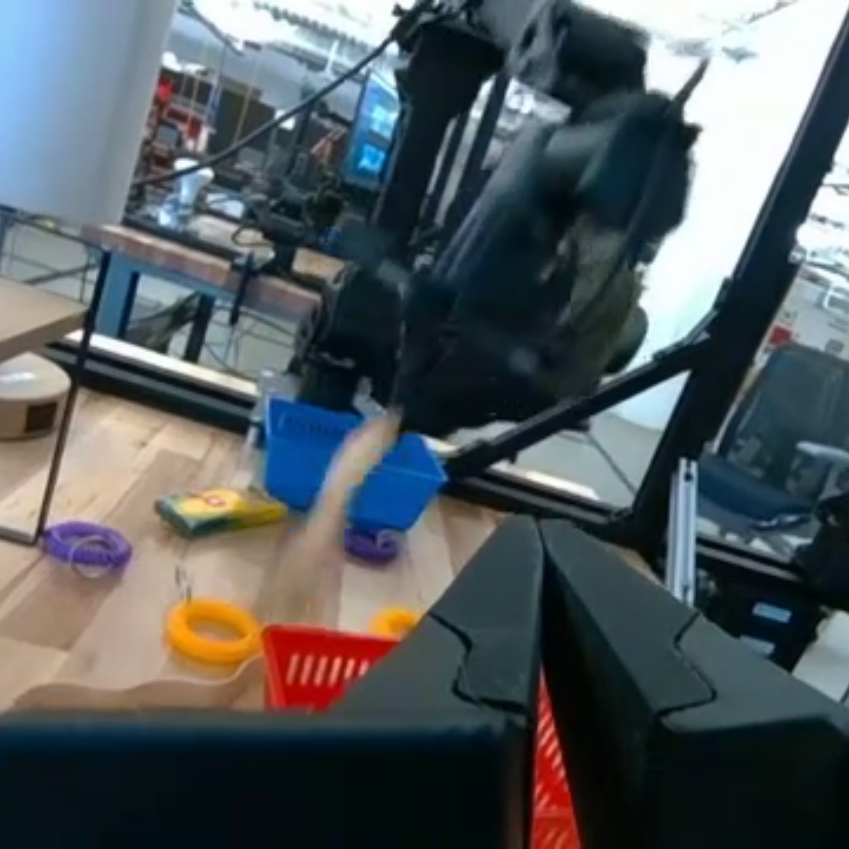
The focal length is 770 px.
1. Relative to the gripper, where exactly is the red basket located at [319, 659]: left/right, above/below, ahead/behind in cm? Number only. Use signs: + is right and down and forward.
(-7.9, 17.0, 20.6)
